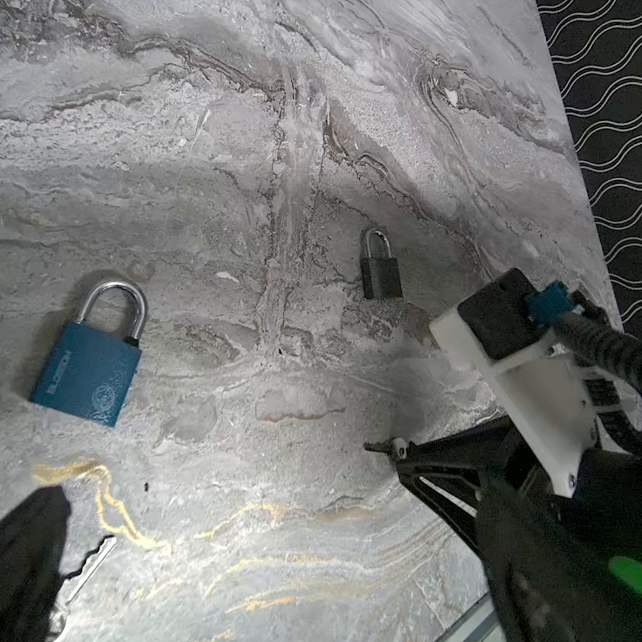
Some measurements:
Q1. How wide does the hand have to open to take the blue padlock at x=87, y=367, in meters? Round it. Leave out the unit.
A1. 0.04

